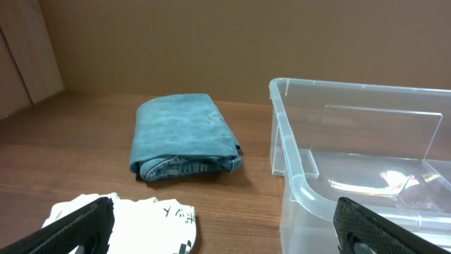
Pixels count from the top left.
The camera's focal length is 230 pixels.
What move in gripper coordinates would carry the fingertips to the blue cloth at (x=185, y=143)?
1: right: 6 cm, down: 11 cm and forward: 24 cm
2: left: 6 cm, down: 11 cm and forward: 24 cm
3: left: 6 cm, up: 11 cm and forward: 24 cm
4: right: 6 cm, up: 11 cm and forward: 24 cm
2
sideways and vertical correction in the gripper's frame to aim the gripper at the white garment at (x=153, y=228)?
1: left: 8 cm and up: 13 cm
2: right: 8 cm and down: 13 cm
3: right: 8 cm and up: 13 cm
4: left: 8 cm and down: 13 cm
4
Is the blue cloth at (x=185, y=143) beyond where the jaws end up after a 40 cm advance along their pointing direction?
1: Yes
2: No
2
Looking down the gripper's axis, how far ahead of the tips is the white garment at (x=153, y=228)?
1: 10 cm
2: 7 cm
1
